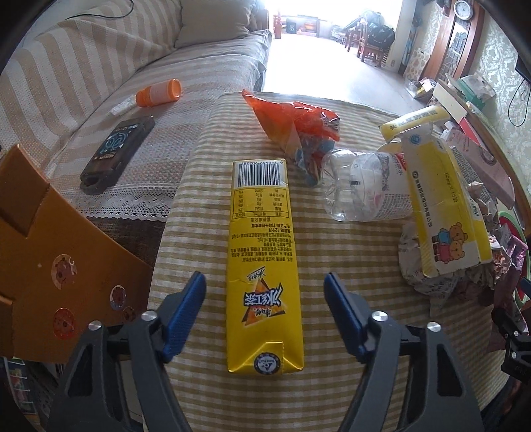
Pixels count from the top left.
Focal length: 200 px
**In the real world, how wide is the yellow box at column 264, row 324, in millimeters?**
37 mm

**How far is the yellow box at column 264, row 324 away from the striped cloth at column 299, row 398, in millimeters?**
91 mm

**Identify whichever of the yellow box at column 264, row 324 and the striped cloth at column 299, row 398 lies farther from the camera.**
the striped cloth

